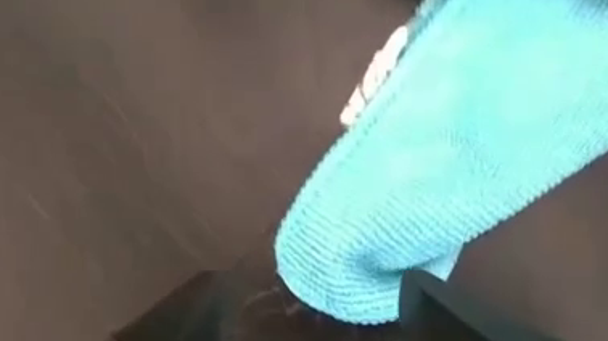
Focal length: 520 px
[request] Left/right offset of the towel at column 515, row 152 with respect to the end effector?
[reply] 56 mm right
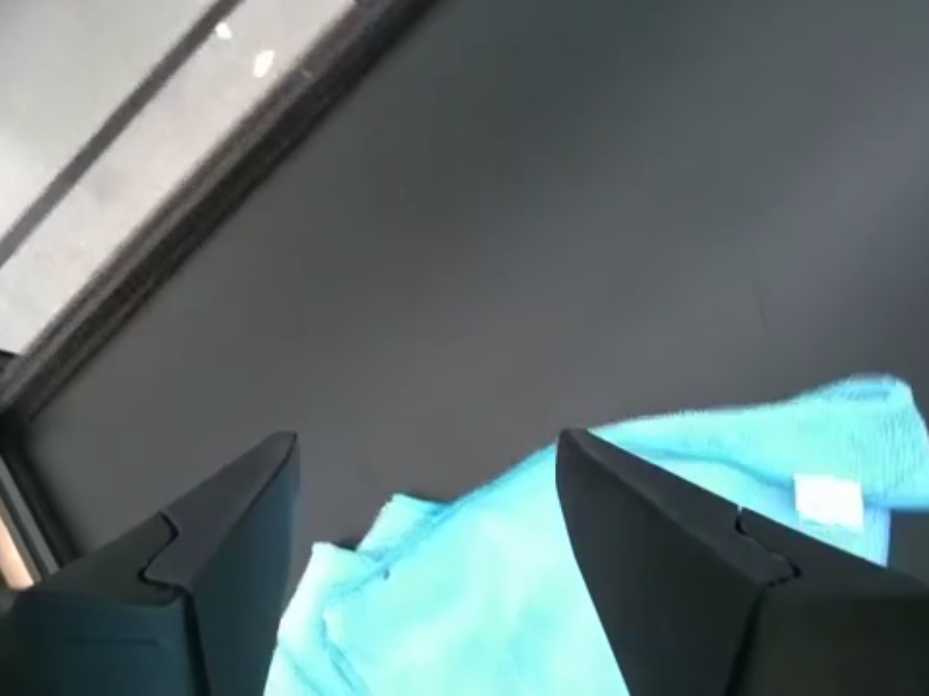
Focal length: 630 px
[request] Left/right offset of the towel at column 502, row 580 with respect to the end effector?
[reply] 46 mm right
